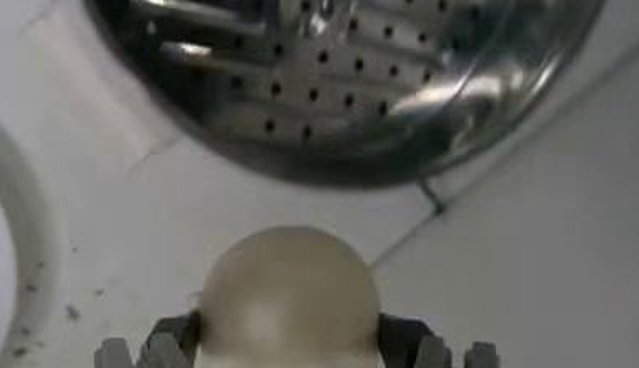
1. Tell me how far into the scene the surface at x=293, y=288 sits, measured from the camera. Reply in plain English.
Seen from the camera, the surface at x=293, y=288 lies at a depth of 221 mm.
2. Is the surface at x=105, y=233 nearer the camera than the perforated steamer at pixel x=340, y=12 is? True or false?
false
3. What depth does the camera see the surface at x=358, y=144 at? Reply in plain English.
Looking through the camera, the surface at x=358, y=144 is about 348 mm away.
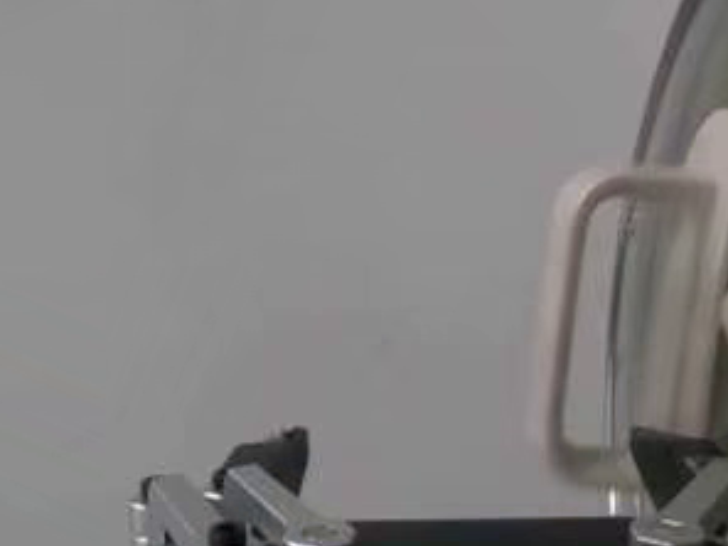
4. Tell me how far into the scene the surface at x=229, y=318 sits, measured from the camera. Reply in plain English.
Seen from the camera, the surface at x=229, y=318 lies at a depth of 523 mm.
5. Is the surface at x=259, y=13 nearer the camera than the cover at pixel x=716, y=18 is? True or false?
false
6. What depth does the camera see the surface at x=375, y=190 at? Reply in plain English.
Looking through the camera, the surface at x=375, y=190 is about 521 mm away.
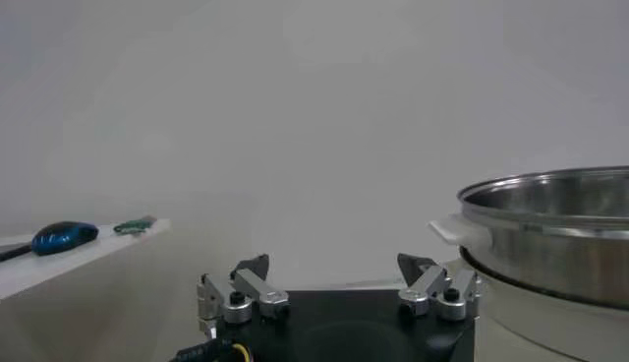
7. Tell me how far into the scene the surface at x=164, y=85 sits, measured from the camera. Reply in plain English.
Seen from the camera, the surface at x=164, y=85 lies at a depth of 643 mm.
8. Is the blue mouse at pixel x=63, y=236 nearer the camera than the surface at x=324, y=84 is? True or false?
true
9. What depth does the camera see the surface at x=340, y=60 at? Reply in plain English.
Looking through the camera, the surface at x=340, y=60 is about 631 mm away.
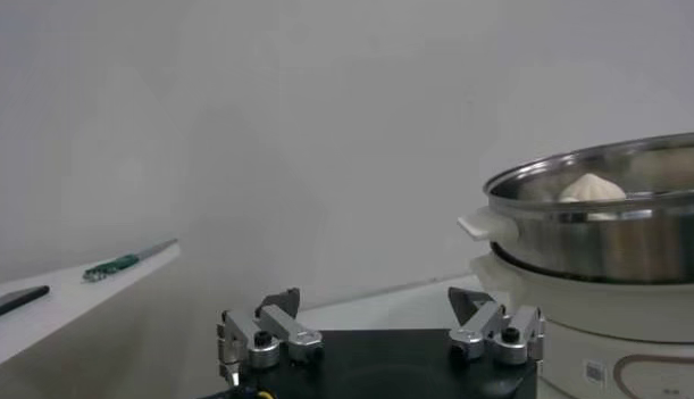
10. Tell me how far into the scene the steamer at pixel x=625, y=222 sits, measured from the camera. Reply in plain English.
Seen from the camera, the steamer at pixel x=625, y=222 lies at a depth of 286 mm.
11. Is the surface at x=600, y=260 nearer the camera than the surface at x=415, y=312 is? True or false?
true
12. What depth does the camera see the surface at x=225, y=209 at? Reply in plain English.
Looking through the camera, the surface at x=225, y=209 is about 706 mm away.
